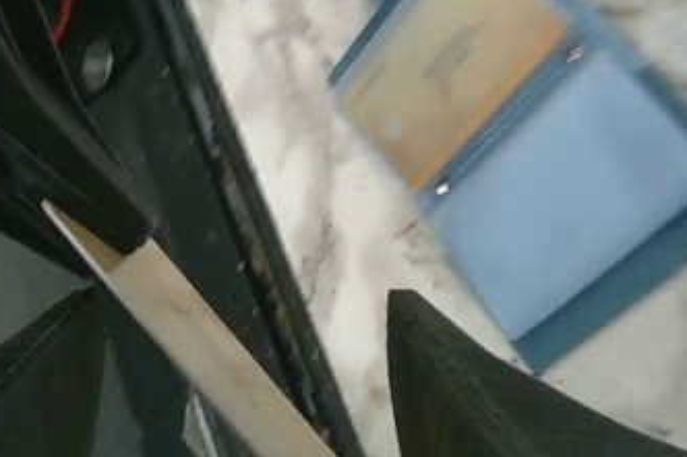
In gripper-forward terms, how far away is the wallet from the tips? around 10.6 cm
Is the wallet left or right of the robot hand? right
